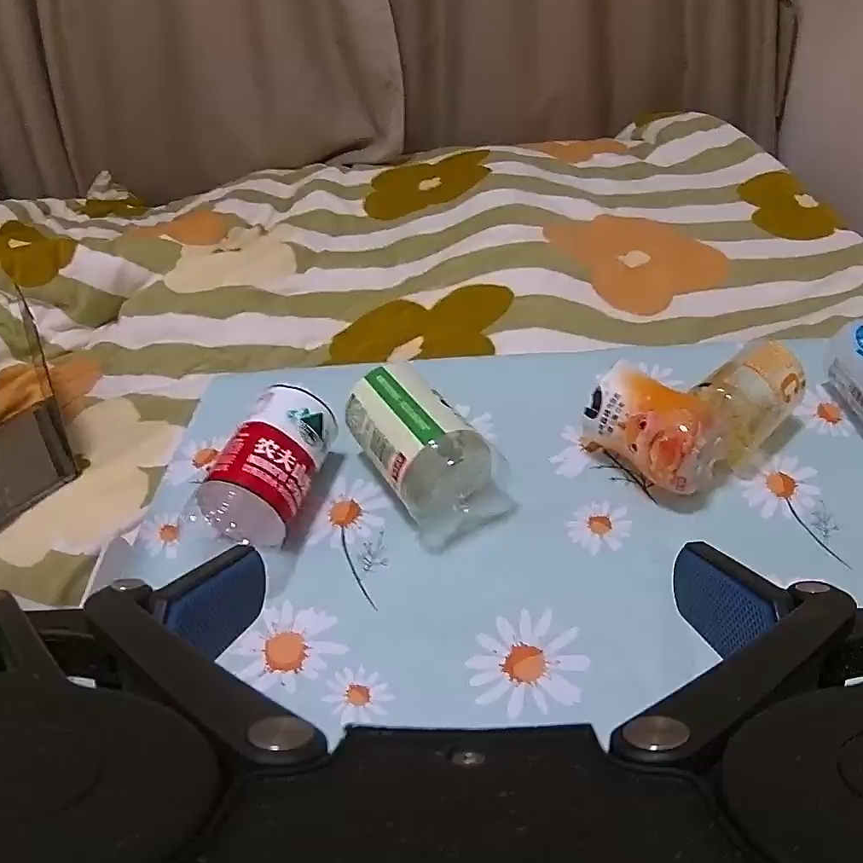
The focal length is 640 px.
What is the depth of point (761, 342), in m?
0.407
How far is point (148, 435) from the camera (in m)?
0.753
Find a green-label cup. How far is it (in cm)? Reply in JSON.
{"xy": [419, 442], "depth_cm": 35.9}
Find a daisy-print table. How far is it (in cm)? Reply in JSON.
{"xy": [551, 582], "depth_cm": 35.1}
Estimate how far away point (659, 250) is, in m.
0.967
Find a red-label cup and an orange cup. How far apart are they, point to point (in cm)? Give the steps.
Red-label cup: at (265, 467), depth ≈ 36.1 cm
Orange cup: at (653, 442), depth ≈ 36.3 cm
Offset across the image ≈ 22.9 cm
Depth offset = 36.3 − 36.1 = 0.2 cm
Straight-line distance = √(offset across the image² + depth offset²) = √(22.9² + 0.2²) = 22.9 cm
